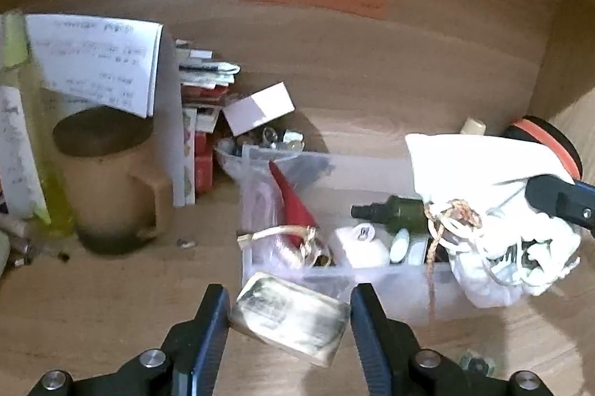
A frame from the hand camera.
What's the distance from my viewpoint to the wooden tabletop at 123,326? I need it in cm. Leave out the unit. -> 22.7
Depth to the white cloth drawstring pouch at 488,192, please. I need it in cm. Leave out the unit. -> 15.4
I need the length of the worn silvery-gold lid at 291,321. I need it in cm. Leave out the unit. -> 4.0
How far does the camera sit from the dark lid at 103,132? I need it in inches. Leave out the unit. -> 9.3
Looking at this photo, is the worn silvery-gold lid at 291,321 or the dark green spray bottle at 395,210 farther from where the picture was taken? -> dark green spray bottle
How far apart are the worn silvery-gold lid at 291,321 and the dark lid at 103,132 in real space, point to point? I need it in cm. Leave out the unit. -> 21.4
